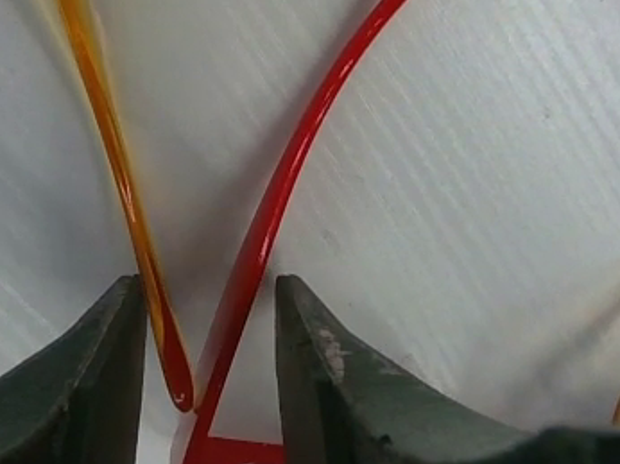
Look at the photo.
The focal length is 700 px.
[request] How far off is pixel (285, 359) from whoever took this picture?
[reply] 11.8 cm
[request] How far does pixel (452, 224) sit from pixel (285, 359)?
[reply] 5.3 cm
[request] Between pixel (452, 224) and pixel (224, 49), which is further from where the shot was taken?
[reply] pixel (452, 224)
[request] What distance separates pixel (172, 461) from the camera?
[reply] 17.0 cm
